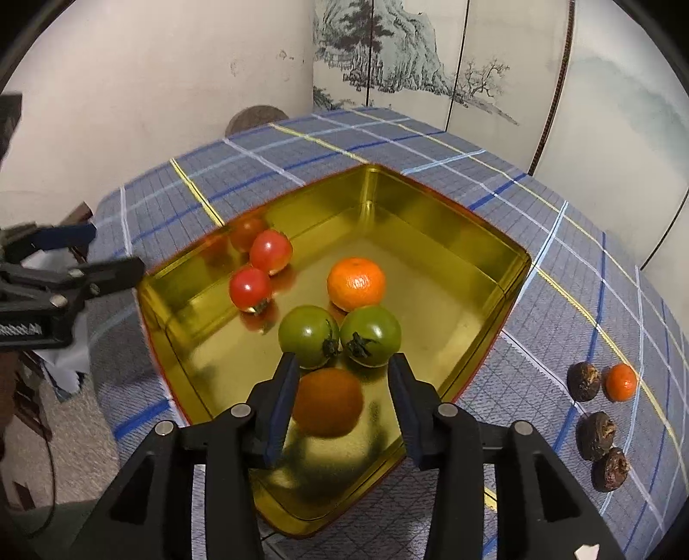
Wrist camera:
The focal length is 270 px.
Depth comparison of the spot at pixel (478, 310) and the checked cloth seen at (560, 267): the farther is the checked cloth seen at (560, 267).
